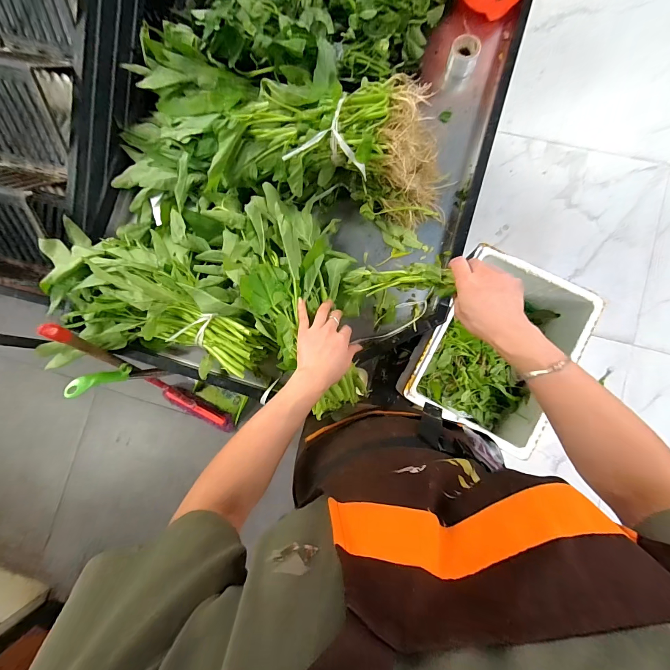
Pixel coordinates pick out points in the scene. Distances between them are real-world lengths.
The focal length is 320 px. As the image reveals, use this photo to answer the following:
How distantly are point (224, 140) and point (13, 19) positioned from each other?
46.6 centimetres

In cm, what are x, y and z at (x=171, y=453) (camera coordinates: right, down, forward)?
(-86.8, 62.9, 168.6)

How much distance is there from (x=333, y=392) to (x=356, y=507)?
0.930 ft

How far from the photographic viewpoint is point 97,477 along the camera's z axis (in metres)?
1.526

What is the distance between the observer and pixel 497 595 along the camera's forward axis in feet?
0.597

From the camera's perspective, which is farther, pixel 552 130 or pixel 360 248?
pixel 552 130

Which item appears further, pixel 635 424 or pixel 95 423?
pixel 95 423

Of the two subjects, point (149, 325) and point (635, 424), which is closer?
point (635, 424)

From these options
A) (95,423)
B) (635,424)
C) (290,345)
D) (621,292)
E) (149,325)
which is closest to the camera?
(635,424)

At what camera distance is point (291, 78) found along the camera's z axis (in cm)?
55.9

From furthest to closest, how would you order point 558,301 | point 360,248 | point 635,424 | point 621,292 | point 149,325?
point 621,292, point 558,301, point 360,248, point 149,325, point 635,424

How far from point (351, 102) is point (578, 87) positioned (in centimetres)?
189.6

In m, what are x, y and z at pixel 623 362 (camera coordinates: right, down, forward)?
(1.232, 0.118, 1.352)

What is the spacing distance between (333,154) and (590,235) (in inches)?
55.88

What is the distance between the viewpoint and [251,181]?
597 millimetres

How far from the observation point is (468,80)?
684mm

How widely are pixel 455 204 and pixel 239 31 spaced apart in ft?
1.616

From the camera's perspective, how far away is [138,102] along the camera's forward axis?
68.1 cm

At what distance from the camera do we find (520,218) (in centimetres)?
155.1

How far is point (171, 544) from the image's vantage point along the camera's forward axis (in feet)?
0.883

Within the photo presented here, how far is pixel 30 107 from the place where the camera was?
1.853 feet

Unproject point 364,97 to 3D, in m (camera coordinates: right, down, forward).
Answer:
(0.047, -0.379, 0.504)

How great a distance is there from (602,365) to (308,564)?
172.6 cm
